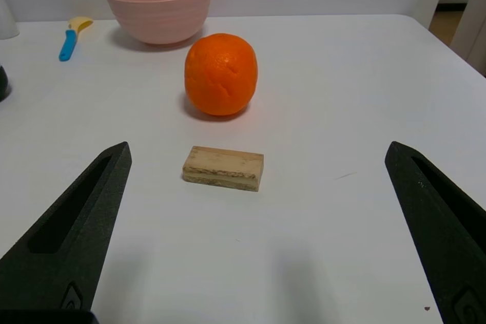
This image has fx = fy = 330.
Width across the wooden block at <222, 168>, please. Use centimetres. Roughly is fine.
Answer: 3 cm.
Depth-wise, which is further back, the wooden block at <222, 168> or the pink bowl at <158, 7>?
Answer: The pink bowl.
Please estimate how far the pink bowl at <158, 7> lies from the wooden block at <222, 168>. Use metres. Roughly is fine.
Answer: 0.26 m.
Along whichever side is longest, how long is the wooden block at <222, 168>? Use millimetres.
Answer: 63 mm.
